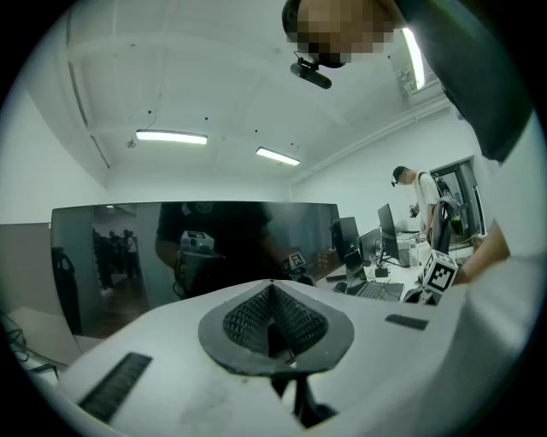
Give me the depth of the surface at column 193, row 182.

Approximately 289.2 centimetres.

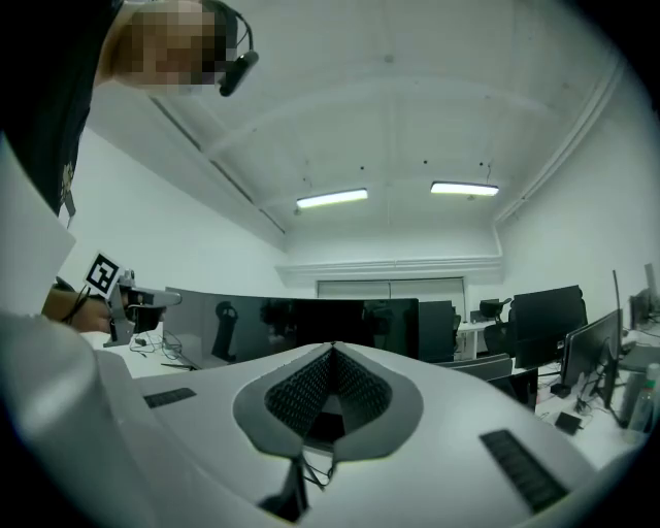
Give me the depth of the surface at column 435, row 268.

Approximately 289.8 centimetres.

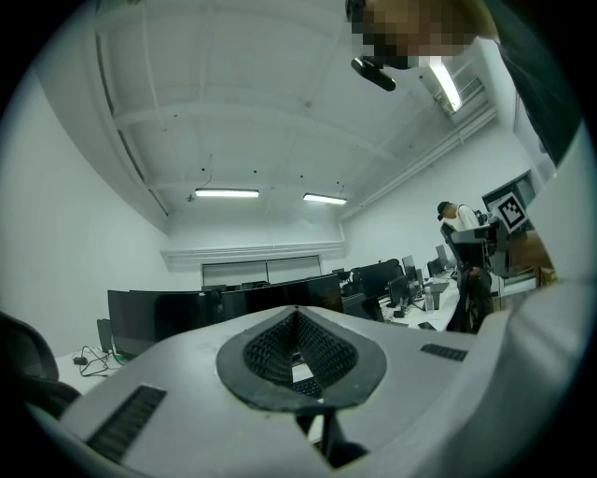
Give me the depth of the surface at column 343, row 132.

Approximately 201.6 centimetres.

